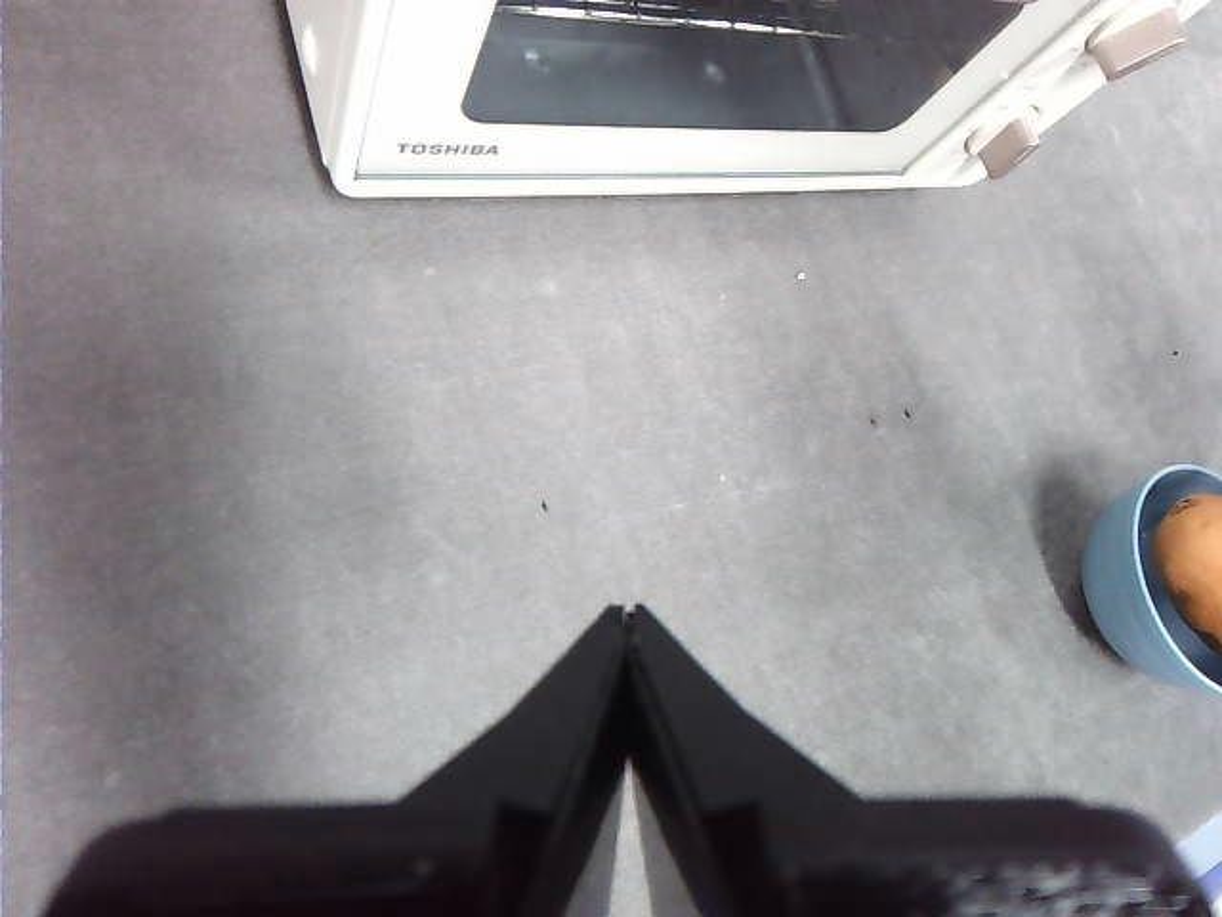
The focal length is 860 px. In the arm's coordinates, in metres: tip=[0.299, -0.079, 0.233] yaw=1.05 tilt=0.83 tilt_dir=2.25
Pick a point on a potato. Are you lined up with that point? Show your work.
Potato: pixel (1190, 530)
Spot straight below the gripper: (404, 766)
Gap right in the image ≈ 0.378 m
Gap up in the image ≈ 0.120 m
Image right, in the arm's axes = (cos(yaw), sin(yaw)) = (cos(1.05), sin(1.05)) = (0.498, 0.867)
Image up, in the arm's axes = (-sin(yaw), cos(yaw)) = (-0.867, 0.498)
Move = gap right × image right + gap up × image up = 0.378 × (0.498, 0.867) + 0.120 × (-0.867, 0.498) = (0.084, 0.387) m
Goal = tip + move = (0.299, -0.079) + (0.084, 0.387) = (0.383, 0.308) m
Length of the move = √(0.084² + 0.387²) = 0.396 m
Lined up (within 0.02 m)? 0.396 ≥ 0.02, so no
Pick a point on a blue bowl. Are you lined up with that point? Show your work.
Blue bowl: pixel (1131, 602)
Spot straight below the gripper: (404, 766)
Gap right in the image ≈ 0.336 m
Gap up in the image ≈ 0.081 m
Image right, in the arm's axes = (cos(yaw), sin(yaw)) = (cos(1.05), sin(1.05)) = (0.498, 0.867)
Image up, in the arm's axes = (-sin(yaw), cos(yaw)) = (-0.867, 0.498)
Move = gap right × image right + gap up × image up = 0.336 × (0.498, 0.867) + 0.081 × (-0.867, 0.498) = (0.097, 0.332) m
Goal = tip + move = (0.299, -0.079) + (0.097, 0.332) = (0.396, 0.253) m
Length of the move = √(0.097² + 0.332²) = 0.346 m
Lined up (within 0.02 m)? 0.346 ≥ 0.02, so no
